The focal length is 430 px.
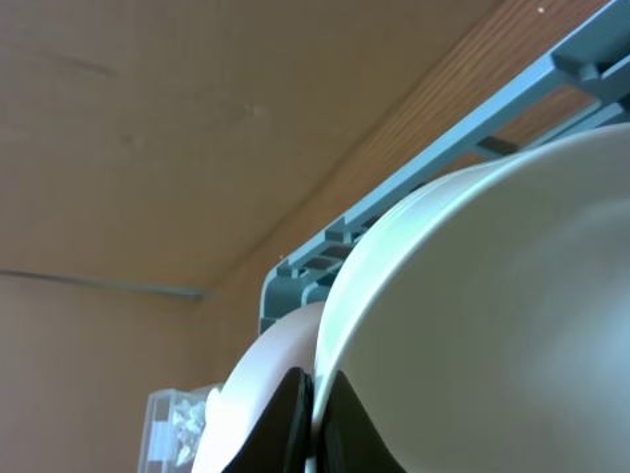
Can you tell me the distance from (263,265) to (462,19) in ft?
1.606

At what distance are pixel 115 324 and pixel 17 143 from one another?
755 millimetres

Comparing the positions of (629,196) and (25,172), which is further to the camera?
(25,172)

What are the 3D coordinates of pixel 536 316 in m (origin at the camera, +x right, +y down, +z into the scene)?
(0.068, 0.025, 0.132)

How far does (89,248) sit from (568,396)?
2.854ft

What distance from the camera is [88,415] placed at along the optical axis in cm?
104.8

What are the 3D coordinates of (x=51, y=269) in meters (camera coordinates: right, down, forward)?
(-0.599, 0.076, 0.975)

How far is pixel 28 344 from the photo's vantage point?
1.039 meters

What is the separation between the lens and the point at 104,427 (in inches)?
41.58

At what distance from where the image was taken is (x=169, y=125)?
46.8 centimetres

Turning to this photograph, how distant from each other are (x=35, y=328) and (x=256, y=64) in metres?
0.997

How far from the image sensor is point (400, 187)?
24.9 centimetres

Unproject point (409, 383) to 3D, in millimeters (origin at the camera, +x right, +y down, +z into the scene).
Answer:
(29, 45, 132)

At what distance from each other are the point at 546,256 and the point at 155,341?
47.36 inches

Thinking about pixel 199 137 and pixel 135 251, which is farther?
pixel 135 251

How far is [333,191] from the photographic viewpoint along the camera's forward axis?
1.764ft

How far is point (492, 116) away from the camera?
0.192 m

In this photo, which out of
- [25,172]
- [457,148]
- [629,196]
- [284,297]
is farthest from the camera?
[25,172]

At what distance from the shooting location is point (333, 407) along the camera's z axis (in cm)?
7.3

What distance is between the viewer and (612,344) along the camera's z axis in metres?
0.131

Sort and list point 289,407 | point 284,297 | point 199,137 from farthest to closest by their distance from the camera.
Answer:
point 199,137 → point 284,297 → point 289,407

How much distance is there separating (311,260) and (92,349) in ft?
3.174
